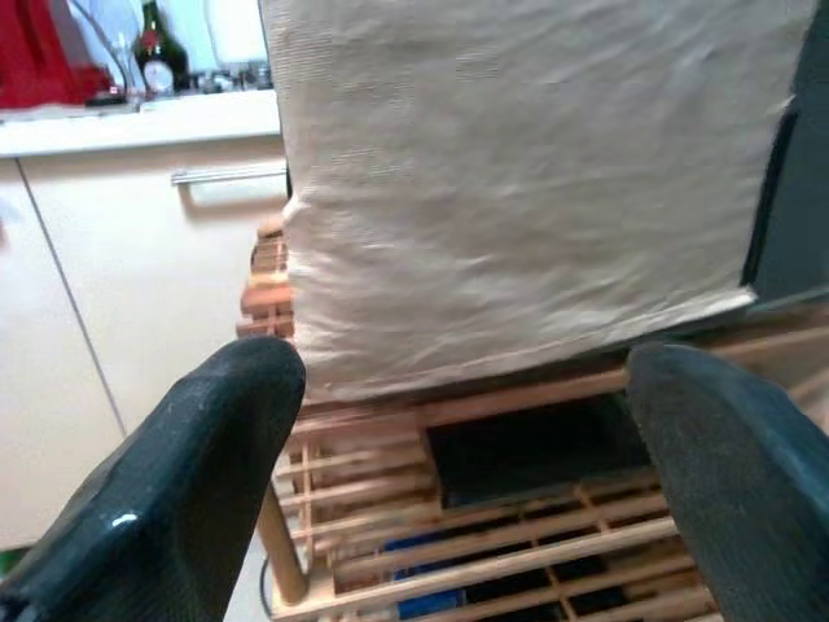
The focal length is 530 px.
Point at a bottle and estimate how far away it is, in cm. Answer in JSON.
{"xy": [159, 55], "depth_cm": 96.9}
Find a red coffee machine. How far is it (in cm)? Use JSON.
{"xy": [47, 68], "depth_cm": 90.0}
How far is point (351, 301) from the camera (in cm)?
33.9
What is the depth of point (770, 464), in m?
0.064
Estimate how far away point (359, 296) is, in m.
0.337
